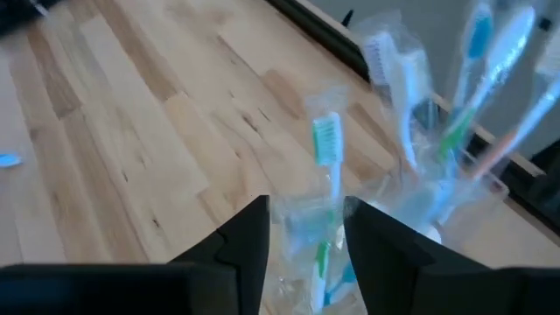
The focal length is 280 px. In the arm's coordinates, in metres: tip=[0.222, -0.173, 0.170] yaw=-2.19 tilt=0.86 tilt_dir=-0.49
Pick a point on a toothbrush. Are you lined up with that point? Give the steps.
Toothbrush: pixel (327, 125)
Going straight down, the gripper lands at: (318, 267)
Offset right in the picture: about 0.012 m
Offset up in the picture: about 0.053 m
Picture right, in the arm's axes = (cos(yaw), sin(yaw)) = (cos(-2.19), sin(-2.19)) = (-0.580, -0.814)
Picture up, in the arm's axes = (-sin(yaw), cos(yaw)) = (0.814, -0.580)
Move = offset right * picture right + offset up * picture up = 0.012 * (-0.580, -0.814) + 0.053 * (0.814, -0.580) = (0.036, -0.041) m
Target = tip + move = (0.222, -0.173) + (0.036, -0.041) = (0.258, -0.214) m
Length of the move = sqrt(0.036^2 + (-0.041)^2) = 0.055 m
Lined up (within 0.02 m)? 0.055 >= 0.02, so no
